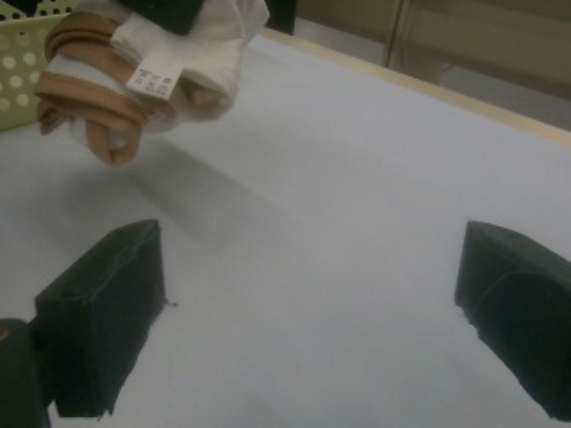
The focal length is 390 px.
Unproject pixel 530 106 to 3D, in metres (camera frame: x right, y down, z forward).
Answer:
(1.048, -0.462, 1.678)

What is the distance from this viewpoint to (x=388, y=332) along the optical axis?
19.3cm

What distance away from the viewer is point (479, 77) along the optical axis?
1702mm

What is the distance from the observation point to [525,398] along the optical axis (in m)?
0.172

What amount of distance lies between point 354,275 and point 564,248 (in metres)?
0.144

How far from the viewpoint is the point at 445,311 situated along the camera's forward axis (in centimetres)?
20.6

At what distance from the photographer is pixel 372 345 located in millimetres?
187

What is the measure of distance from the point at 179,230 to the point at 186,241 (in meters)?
0.011

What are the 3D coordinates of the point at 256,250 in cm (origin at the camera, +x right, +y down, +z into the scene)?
(-1.7, 2.2, 22.9)

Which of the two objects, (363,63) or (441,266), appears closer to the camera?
(441,266)

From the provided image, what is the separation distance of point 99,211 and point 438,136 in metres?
0.293

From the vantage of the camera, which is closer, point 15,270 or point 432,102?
point 15,270

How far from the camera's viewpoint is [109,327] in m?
0.069

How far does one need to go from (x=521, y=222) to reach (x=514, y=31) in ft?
4.933

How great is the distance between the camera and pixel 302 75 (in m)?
0.456

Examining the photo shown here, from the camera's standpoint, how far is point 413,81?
53.1 centimetres

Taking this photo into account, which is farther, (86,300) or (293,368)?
(293,368)

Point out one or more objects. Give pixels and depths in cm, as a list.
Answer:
- white label [147,84]: 16.7 cm
